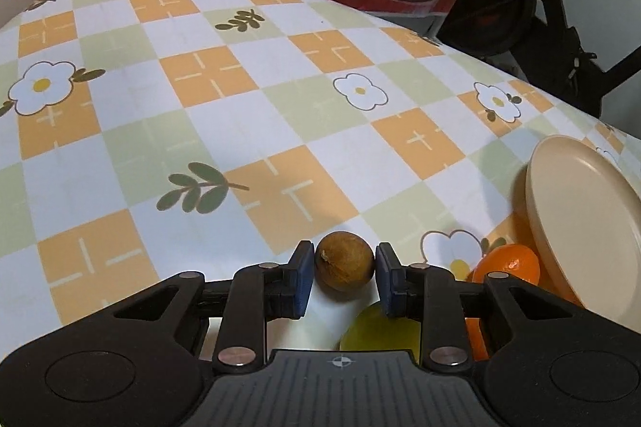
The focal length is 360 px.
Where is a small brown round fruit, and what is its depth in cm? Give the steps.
Pixel: (343, 256)
Edges: (344, 231), (344, 291)
Size in the image = 291 − 231 = 60 px
Physical size ≈ 2.7 cm
Distance from the camera = focal length × physical size / size in the image = 360 × 2.7 / 60 = 16.2 cm
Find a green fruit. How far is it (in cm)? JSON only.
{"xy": [372, 332], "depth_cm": 12.3}
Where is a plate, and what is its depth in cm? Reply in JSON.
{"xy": [599, 247], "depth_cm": 24.5}
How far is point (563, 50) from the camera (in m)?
0.961
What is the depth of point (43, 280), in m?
0.119
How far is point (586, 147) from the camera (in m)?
0.294
